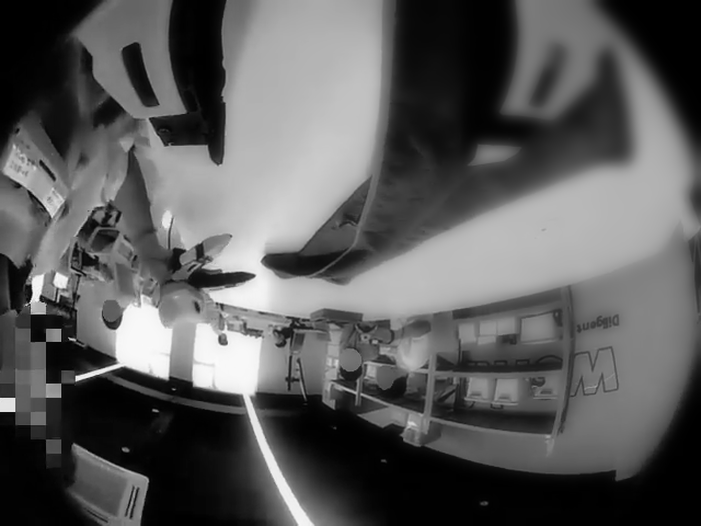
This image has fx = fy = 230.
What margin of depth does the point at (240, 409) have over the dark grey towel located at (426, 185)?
3.89 metres
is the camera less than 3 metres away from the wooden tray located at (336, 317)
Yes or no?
Yes
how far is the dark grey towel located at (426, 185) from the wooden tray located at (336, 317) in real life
1.17 metres
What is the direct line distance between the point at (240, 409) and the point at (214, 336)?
1.93 metres
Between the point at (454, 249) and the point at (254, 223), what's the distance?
0.38 metres
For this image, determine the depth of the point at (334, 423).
4.01 metres
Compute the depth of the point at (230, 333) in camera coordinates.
5.20 metres
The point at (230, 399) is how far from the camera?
4.62 metres
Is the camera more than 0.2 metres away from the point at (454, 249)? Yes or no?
Yes
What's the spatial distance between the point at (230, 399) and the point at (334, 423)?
2.76 metres
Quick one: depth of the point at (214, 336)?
4.98 metres
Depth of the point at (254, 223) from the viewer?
0.39 metres
